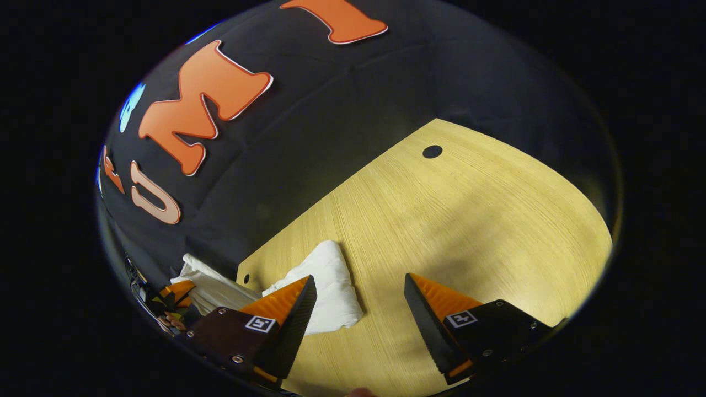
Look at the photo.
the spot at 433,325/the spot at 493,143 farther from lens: spot at 493,143
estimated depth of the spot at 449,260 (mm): 244
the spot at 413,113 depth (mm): 454
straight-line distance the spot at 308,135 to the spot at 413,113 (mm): 325
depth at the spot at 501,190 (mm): 245
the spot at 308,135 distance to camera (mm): 405
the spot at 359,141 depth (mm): 476
